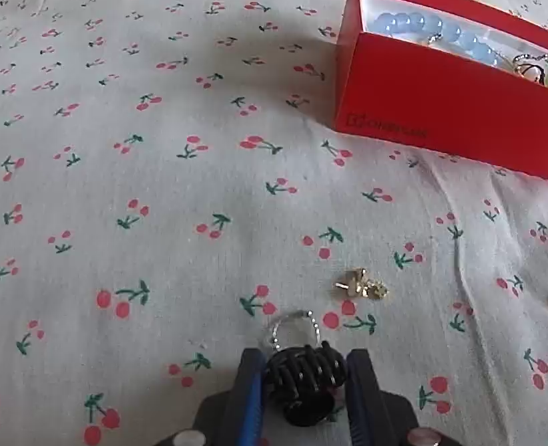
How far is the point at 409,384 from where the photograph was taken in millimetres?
123

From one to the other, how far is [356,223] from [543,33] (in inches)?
7.86

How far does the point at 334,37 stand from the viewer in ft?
0.83

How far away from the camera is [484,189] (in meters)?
0.18

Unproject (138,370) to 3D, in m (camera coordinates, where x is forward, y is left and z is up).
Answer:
(0.120, 0.044, -0.046)

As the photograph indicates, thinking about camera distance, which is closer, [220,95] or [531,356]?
[531,356]

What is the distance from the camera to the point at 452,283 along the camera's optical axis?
0.15 m

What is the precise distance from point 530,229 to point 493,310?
57 mm

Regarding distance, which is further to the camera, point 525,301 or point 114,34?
point 114,34

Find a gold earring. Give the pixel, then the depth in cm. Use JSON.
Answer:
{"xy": [360, 287], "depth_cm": 14.3}

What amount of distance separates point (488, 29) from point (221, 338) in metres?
0.24

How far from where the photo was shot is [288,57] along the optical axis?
0.23m

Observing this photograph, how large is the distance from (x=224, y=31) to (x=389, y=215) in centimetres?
16.9

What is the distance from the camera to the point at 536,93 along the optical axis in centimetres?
15.7

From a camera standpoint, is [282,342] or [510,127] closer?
[282,342]

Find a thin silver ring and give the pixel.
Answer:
(293, 323)

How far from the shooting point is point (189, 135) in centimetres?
18.1

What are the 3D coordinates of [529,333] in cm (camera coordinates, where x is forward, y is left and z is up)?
(13.6, -10.1, -4.2)

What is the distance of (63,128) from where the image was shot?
0.18 metres
